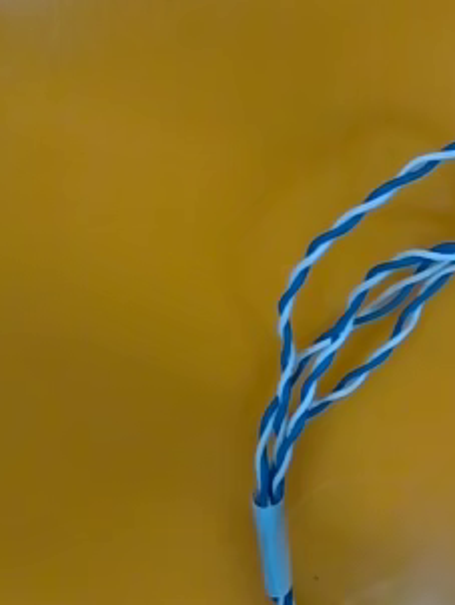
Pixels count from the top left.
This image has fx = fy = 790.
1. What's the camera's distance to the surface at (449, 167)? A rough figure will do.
13 cm
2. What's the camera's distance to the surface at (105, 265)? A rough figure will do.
14 cm
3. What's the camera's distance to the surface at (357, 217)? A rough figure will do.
13 cm
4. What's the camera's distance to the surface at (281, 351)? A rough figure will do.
14 cm
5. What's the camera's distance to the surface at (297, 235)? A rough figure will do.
13 cm
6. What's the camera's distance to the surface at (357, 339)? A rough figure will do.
14 cm
